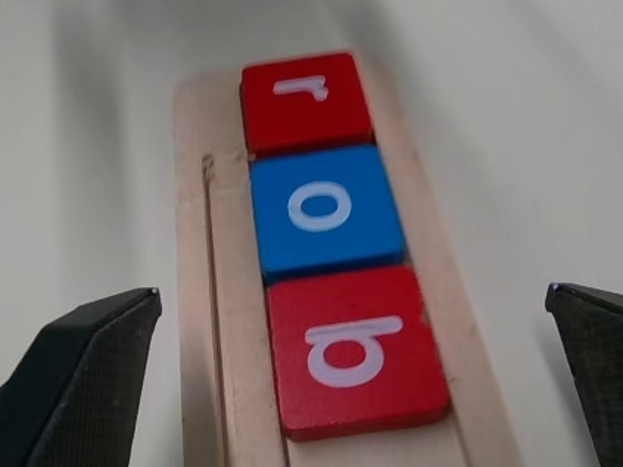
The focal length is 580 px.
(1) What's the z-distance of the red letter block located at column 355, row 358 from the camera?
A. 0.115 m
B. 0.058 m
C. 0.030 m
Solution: A. 0.115 m
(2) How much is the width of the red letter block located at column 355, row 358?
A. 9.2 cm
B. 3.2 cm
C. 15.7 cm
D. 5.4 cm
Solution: B. 3.2 cm
